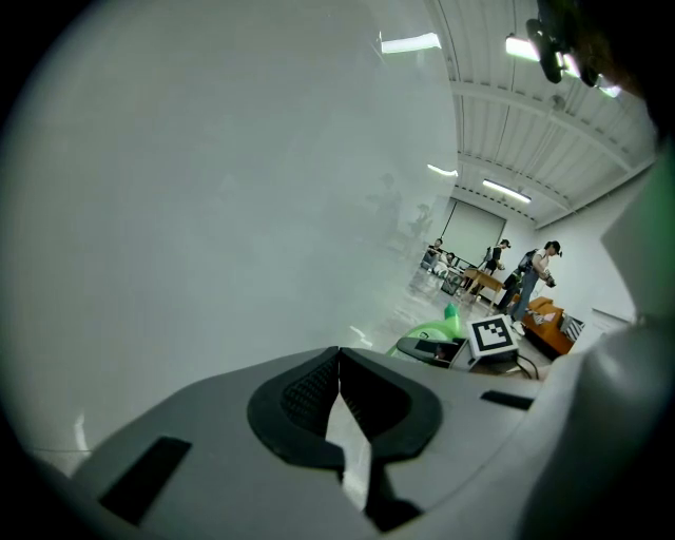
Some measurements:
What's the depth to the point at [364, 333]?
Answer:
About 16.5 inches
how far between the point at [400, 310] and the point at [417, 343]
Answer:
About 19.2 inches
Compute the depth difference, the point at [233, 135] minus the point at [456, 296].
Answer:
About -69.3 inches
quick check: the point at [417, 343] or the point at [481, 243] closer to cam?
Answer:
The point at [417, 343]
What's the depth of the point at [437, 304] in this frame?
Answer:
About 42.7 inches
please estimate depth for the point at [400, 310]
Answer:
About 27.3 inches
